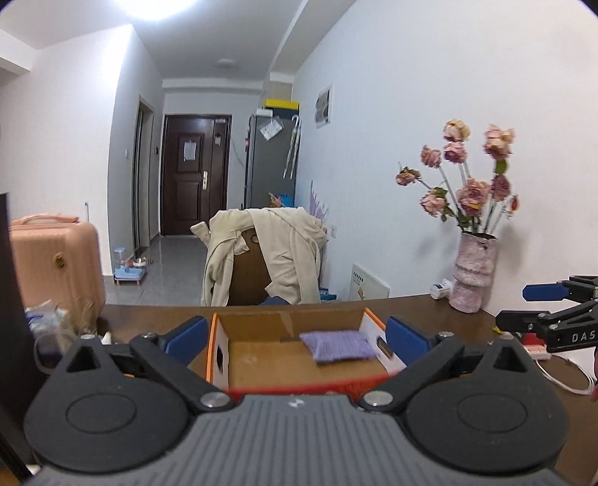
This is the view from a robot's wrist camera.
Between the point at column 300, row 283 and the point at column 342, row 281, the one closer to the camera is the point at column 300, row 283.
Of the point at column 399, row 265 and the point at column 193, row 143, the more remote from the camera is the point at column 193, row 143.
Between the point at column 342, row 281 and the point at column 418, row 289, the distance is eighty-one centimetres.
Seen from the camera, the point at column 102, row 227 lies at a depth of two hundred twenty-five centimetres.
The estimated distance from the point at column 193, row 143 to the point at column 300, row 283 is four hundred centimetres.
